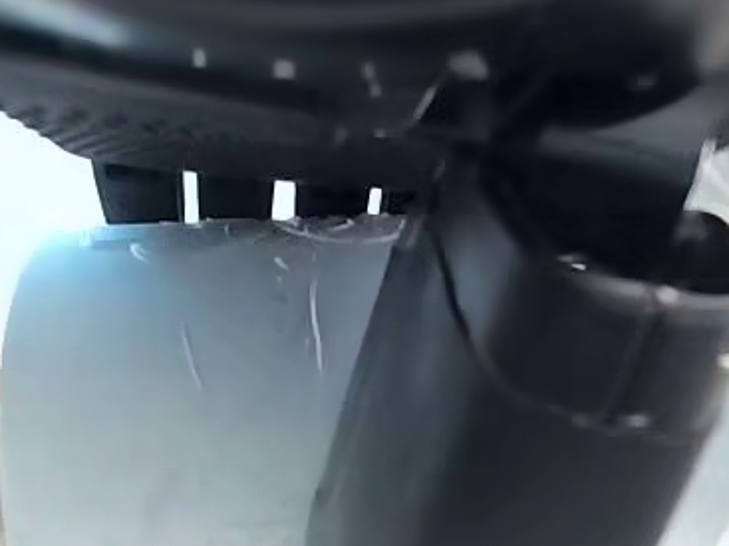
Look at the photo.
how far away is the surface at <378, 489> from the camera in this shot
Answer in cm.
6.1 cm.
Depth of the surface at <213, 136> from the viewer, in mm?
70 mm.
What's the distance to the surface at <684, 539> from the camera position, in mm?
99 mm.
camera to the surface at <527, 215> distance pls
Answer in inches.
2.2 in.
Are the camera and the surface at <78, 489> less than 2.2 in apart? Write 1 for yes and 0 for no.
0
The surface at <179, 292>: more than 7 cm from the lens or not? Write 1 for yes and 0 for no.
1
